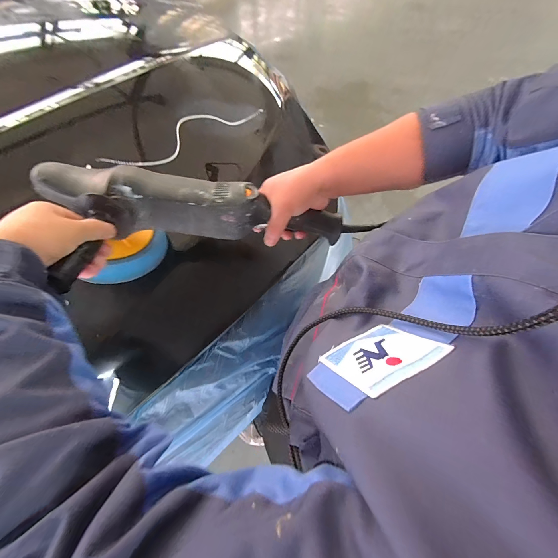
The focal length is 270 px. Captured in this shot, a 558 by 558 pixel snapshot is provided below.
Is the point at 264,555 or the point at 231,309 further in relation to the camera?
the point at 231,309

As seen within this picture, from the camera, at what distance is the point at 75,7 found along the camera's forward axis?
76.8 centimetres

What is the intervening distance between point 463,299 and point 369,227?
0.25m

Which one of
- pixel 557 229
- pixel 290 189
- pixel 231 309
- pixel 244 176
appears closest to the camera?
pixel 557 229

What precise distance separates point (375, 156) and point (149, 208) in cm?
29.5

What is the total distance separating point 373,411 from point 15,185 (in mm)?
1354

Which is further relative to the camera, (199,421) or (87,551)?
(199,421)

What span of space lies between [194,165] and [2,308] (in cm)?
62.2

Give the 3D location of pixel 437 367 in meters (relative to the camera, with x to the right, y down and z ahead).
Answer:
(0.089, 0.049, 0.152)

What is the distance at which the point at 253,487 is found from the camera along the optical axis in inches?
6.26

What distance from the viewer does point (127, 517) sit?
0.14 metres

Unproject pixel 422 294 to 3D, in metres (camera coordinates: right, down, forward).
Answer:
(0.116, 0.013, 0.220)

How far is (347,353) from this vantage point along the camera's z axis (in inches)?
7.53

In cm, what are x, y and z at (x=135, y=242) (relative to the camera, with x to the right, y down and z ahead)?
(-22.2, -5.7, 41.9)

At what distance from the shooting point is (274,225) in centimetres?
38.1

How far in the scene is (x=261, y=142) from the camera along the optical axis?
680mm

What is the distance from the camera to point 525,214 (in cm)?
19.7

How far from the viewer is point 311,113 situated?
1.76m

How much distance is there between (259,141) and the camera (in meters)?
0.68

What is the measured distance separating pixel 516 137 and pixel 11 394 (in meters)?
0.45

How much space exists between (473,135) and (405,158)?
6.9 centimetres

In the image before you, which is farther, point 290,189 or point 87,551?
point 290,189

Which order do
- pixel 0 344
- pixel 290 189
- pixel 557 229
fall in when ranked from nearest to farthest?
1. pixel 557 229
2. pixel 0 344
3. pixel 290 189
